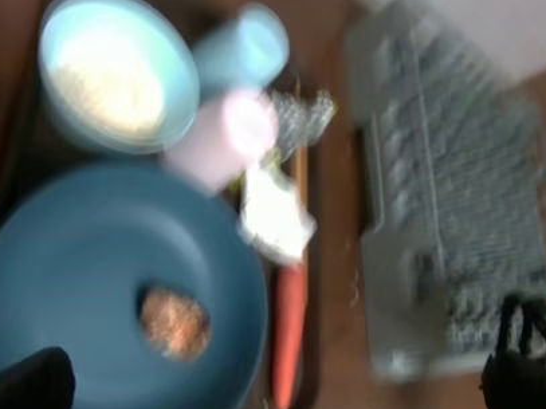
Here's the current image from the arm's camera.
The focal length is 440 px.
(1) I'd like to know the distance between the surface at (525,34) and the surface at (447,356). Give it in m. Reply in plain English.
Solution: Close to 0.707 m.
(2) Could you check which is nearer to the camera, the surface at (282,401) or the surface at (435,406)? Reply in plain English.
Solution: I'd say the surface at (282,401).
(3) Quick one: the surface at (525,34) or the surface at (154,216), which is farther out from the camera? Reply in plain English.
Solution: The surface at (525,34).
(4) closer one? the surface at (216,61) / the surface at (447,356)
Reply in plain English.
Solution: The nearer one is the surface at (216,61).
(5) How far is the surface at (419,366) from where the picture was taken in m? Reply in plain English.
Solution: Looks like 0.481 m.
(6) How far off is the surface at (154,216) from the surface at (435,406) in m? Reply in plain English.
Solution: About 0.448 m.
(7) How far is the surface at (419,366) to the surface at (282,401) in m? Reply in plain English.
Solution: roughly 0.188 m
